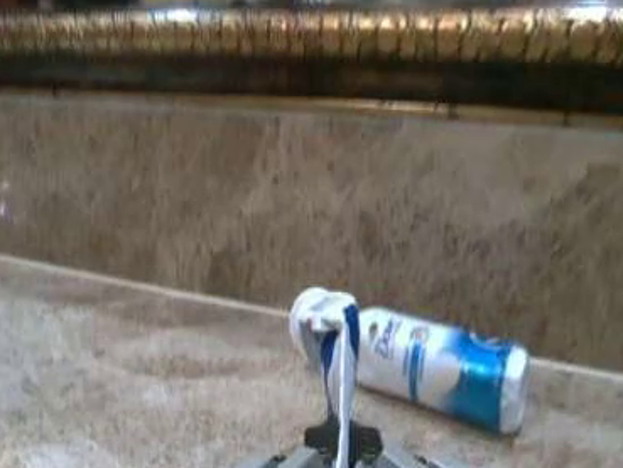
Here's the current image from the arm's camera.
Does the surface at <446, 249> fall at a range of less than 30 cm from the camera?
No.
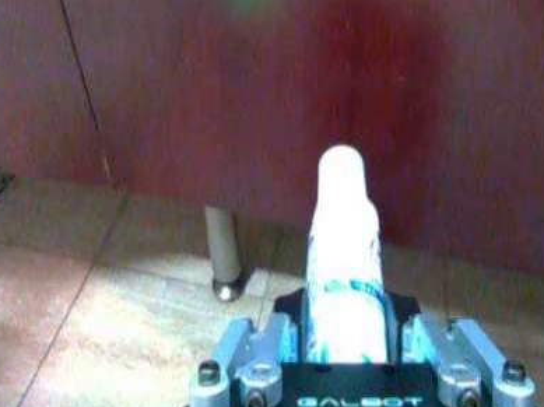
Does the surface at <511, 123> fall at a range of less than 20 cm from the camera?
No.
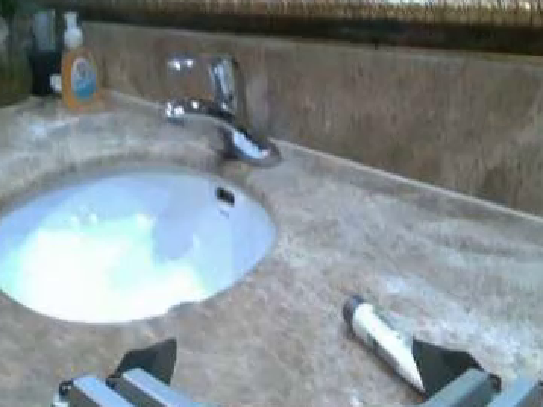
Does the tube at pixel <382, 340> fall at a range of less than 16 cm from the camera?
No.
